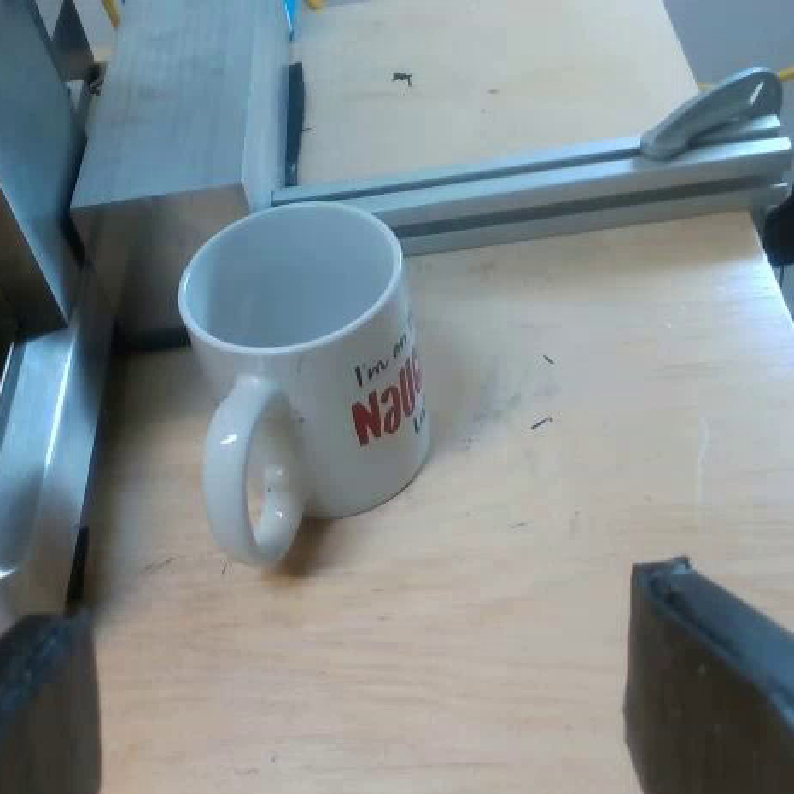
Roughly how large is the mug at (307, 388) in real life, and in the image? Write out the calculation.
Real span ≈ 12.1 cm
Edge pixels: (282, 207), (325, 518)
Apparent span = √((325 - 282)² + (518 - 207)²) = 314 px
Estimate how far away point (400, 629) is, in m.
0.373
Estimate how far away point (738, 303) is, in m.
0.452
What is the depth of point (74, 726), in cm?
10.5
